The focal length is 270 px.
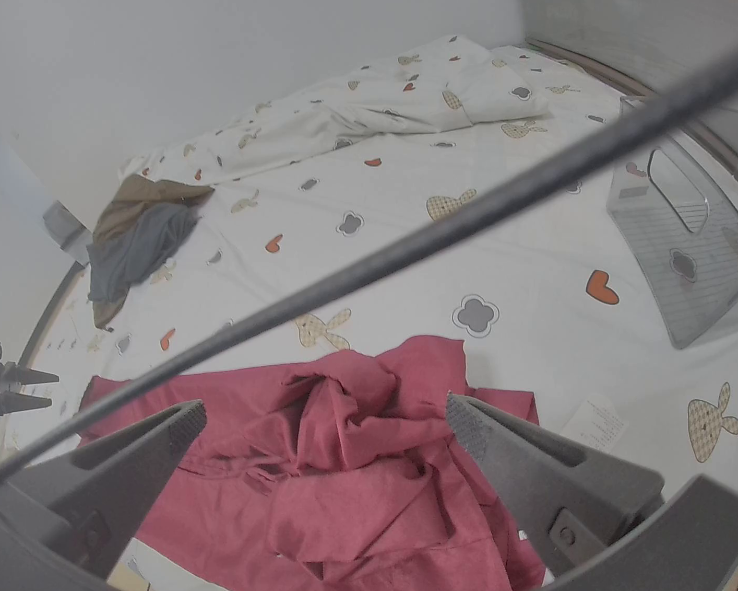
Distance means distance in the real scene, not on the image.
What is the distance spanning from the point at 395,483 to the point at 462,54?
3.171ft

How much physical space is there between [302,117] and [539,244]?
1.956 ft

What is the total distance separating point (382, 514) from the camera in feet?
0.52

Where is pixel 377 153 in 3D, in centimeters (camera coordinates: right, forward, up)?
(2.4, 51.9, 29.1)

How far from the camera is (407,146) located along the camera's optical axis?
1.647ft

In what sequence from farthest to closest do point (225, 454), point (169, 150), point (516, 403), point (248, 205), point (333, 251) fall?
1. point (169, 150)
2. point (248, 205)
3. point (333, 251)
4. point (225, 454)
5. point (516, 403)

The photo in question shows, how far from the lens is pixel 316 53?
0.78 m

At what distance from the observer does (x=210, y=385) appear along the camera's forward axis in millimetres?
283

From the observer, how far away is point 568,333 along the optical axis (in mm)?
242

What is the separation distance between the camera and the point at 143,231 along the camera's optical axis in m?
0.49

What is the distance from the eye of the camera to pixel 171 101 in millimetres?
826

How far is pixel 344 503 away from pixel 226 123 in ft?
4.28

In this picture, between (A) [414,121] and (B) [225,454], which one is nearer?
(B) [225,454]

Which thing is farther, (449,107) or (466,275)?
(449,107)

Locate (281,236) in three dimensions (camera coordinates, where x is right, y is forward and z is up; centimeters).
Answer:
(-15.5, 45.3, 10.4)

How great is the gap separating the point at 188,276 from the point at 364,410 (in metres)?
0.47

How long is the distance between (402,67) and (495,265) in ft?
2.75

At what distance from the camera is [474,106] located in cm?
44.8

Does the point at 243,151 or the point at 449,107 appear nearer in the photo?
the point at 449,107

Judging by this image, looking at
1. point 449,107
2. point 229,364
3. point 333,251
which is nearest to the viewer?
point 229,364

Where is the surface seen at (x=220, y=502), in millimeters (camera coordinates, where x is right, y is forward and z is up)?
(-144, 216, -220)

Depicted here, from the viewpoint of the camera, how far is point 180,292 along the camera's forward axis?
1.472 ft

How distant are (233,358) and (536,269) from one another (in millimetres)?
392
